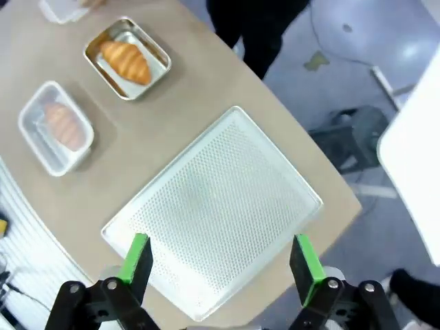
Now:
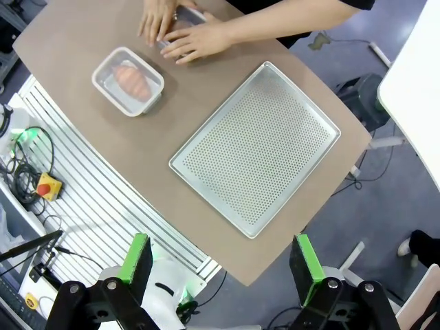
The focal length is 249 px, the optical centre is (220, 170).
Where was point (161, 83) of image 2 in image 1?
[90, 134]
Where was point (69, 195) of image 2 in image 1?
[15, 235]
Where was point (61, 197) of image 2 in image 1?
[8, 236]
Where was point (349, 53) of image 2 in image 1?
[347, 76]
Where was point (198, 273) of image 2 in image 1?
out of view
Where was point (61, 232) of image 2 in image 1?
[8, 272]
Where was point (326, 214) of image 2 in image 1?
hidden
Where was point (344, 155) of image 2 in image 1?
[324, 230]
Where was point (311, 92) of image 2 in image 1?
[290, 149]
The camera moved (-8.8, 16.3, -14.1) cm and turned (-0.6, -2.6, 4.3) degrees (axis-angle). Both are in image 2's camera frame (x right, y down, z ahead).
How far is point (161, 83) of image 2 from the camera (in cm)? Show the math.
Match in image 1: (90, 134)
Lens distortion: too large to triangulate
Estimated depth ≈ 58.8 cm
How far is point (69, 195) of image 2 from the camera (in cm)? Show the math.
Match in image 1: (15, 235)
Lens distortion: too large to triangulate
Estimated depth ≈ 76.5 cm
